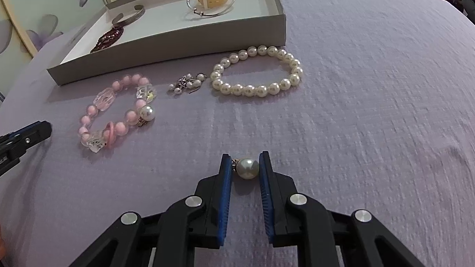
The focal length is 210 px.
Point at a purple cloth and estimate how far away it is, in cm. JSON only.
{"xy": [401, 123], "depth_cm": 13.1}
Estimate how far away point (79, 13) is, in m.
0.916
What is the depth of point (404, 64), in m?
0.170
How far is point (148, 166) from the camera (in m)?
0.136
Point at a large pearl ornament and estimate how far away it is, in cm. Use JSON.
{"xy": [246, 166], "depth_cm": 12.1}
